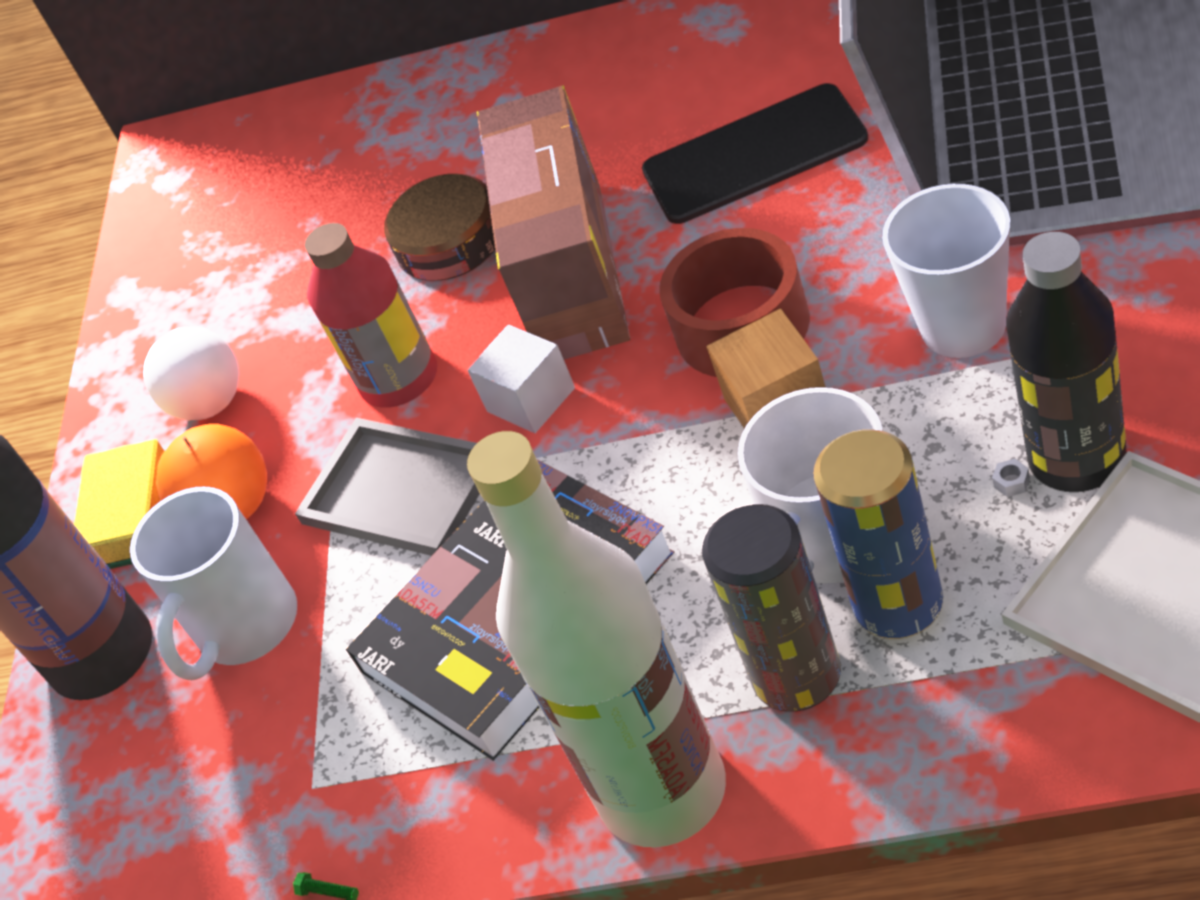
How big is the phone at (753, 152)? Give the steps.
Actual size ≈ 15.8 cm
Opposite edges: (654, 195), (853, 110)
Apparent size = √((853 - 654)² + (195 - 110)²) = 216 px
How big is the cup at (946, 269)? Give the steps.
Actual size ≈ 10.8 cm
Opposite edges: (946, 185), (946, 355)
Apparent size = 355 - 185 = 170 px
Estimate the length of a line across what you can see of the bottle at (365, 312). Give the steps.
Actual size ≈ 5.8 cm
Opposite edges: (326, 334), (403, 293)
Apparent size = √((403 - 326)² + (334 - 293)²) = 87 px
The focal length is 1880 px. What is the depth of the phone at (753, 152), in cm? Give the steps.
Distance from the camera = focal length · actual size / apparent size = 1880 · 15.8 / 216 = 137.5 cm
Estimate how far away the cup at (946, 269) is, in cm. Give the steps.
Distance from the camera = focal length · actual size / apparent size = 1880 · 10.8 / 170 = 119.4 cm
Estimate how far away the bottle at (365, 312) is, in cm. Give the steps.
Distance from the camera = focal length · actual size / apparent size = 1880 · 5.8 / 87 = 125.3 cm
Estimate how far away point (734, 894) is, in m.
1.76
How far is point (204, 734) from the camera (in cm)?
117.7
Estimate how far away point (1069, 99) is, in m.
1.31
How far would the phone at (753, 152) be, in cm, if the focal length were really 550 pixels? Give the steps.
Distance from the camera = focal length · actual size / apparent size = 550 · 15.8 / 216 = 40.2 cm
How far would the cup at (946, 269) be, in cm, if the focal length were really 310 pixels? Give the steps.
Distance from the camera = focal length · actual size / apparent size = 310 · 10.8 / 170 = 19.7 cm
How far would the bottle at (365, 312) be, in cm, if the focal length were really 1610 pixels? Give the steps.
Distance from the camera = focal length · actual size / apparent size = 1610 · 5.8 / 87 = 107.3 cm
